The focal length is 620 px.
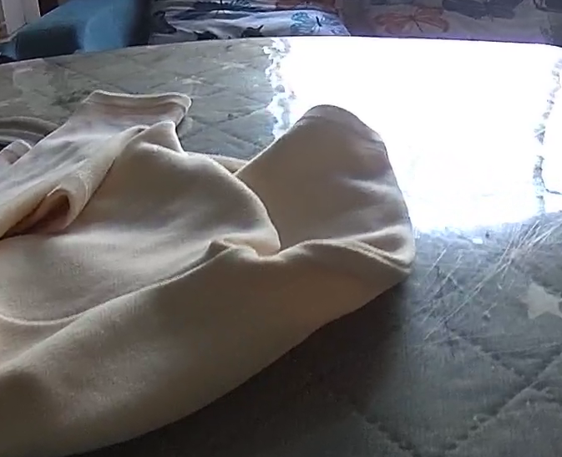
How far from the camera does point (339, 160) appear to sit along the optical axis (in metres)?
0.301

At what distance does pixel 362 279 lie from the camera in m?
0.203

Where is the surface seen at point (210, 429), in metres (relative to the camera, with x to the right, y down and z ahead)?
(-0.023, 0.063, 0.188)

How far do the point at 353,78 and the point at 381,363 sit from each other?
1.098 ft

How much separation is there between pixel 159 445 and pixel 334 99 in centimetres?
32.5

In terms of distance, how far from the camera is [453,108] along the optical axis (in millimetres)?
438

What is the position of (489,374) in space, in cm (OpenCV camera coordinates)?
(7.4, 5.0, 20.6)

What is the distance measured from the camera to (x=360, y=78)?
0.497 m

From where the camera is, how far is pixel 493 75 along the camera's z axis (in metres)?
0.511

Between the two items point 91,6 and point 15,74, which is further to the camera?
point 91,6

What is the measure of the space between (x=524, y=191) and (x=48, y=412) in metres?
0.269

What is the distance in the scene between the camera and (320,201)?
0.288 meters

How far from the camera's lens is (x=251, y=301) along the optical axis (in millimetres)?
194

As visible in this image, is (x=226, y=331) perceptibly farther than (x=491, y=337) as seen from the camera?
No

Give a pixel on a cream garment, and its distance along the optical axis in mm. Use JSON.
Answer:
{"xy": [78, 286], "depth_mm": 212}

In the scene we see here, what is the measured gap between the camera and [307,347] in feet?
0.721

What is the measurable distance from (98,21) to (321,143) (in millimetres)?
1411

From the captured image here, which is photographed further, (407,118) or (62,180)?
(407,118)
